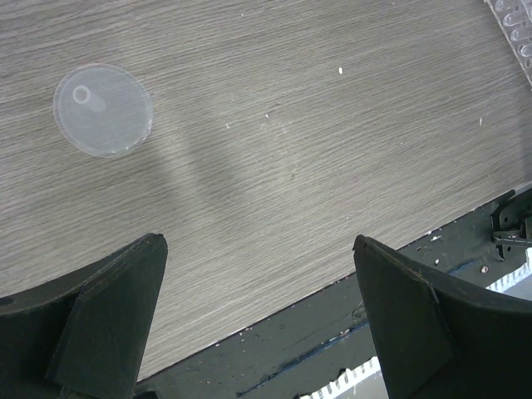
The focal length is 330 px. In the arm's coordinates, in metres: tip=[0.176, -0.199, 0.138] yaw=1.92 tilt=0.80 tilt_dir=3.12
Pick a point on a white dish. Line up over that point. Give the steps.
White dish: pixel (102, 110)
Going straight down, the gripper lands at: (207, 203)
Gap right in the picture ≈ -0.072 m
Gap up in the picture ≈ 0.070 m
Picture right, in the arm's axes = (cos(yaw), sin(yaw)) = (cos(1.92), sin(1.92)) = (-0.342, 0.940)
Picture up, in the arm's axes = (-sin(yaw), cos(yaw)) = (-0.940, -0.342)
Move = gap right × picture right + gap up × picture up = -0.072 × (-0.342, 0.940) + 0.070 × (-0.940, -0.342) = (-0.041, -0.092) m
Target = tip + move = (0.176, -0.199) + (-0.041, -0.092) = (0.135, -0.291) m
Length of the move = √((-0.041)² + (-0.092)²) = 0.101 m
Lined up before moving (within 0.02 m)? 0.101 ≥ 0.02, so no
